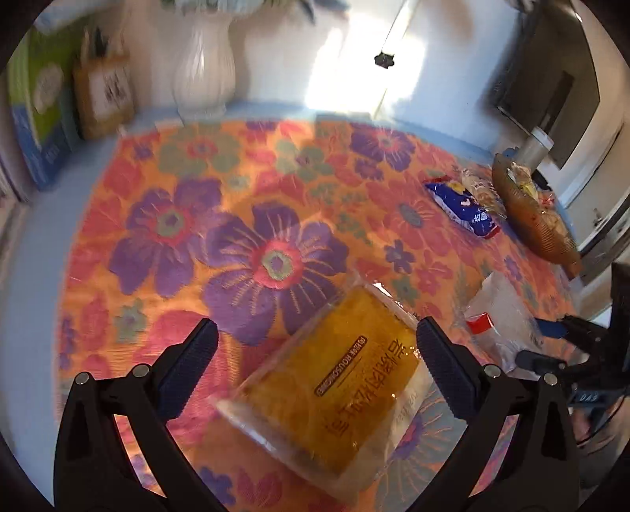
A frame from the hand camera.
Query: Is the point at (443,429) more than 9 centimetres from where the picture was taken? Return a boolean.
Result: true
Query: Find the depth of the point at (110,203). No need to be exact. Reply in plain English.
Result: About 15 centimetres from the camera.
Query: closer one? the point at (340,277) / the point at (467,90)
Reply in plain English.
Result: The point at (340,277), I think.
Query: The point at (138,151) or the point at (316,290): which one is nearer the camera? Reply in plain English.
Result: It's the point at (316,290).
